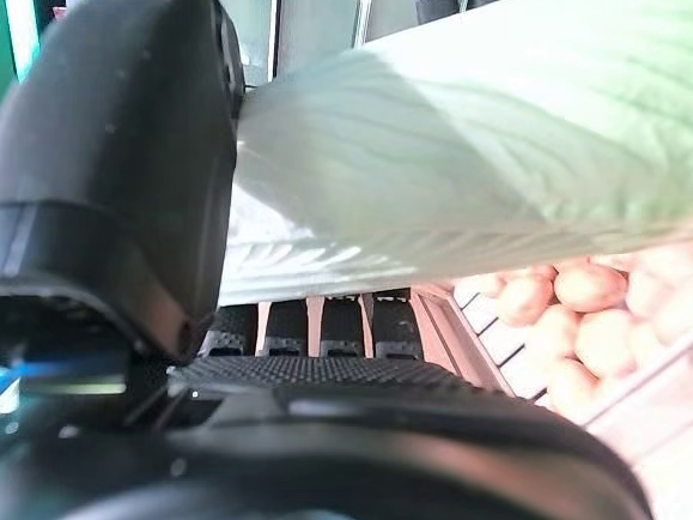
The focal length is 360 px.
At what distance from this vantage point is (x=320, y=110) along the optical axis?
0.307ft

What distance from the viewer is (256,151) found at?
9.2 centimetres

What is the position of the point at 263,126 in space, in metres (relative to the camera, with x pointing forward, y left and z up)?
(0.092, 0.022, 0.035)

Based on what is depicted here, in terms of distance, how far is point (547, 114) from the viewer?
0.303 ft

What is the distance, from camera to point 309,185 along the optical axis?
0.093 metres

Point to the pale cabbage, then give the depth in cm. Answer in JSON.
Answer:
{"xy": [467, 145], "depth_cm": 9.3}

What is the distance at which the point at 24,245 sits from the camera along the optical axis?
0.131 ft

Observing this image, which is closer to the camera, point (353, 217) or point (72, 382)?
point (72, 382)

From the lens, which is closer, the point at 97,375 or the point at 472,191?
the point at 97,375

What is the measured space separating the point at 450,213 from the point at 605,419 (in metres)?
0.338

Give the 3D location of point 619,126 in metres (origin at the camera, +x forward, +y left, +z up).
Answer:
(0.092, -0.064, 0.032)

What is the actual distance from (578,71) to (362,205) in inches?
2.36

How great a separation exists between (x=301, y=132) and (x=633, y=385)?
14.06 inches

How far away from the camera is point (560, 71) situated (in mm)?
92

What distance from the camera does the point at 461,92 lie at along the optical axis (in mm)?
93

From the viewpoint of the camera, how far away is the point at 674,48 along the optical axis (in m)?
0.089

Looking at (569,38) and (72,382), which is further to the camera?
(569,38)
